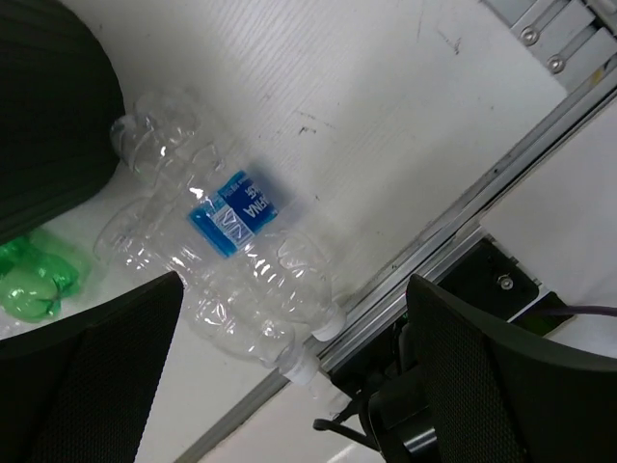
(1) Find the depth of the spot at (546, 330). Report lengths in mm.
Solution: 333 millimetres.
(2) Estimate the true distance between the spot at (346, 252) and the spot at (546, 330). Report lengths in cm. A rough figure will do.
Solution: 19 centimetres.
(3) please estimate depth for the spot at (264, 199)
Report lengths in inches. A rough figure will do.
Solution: 11 inches.
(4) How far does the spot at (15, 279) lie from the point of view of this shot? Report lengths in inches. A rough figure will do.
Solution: 13 inches.
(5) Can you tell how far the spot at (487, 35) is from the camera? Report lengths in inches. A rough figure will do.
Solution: 10 inches.
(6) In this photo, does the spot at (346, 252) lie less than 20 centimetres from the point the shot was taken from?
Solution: No.
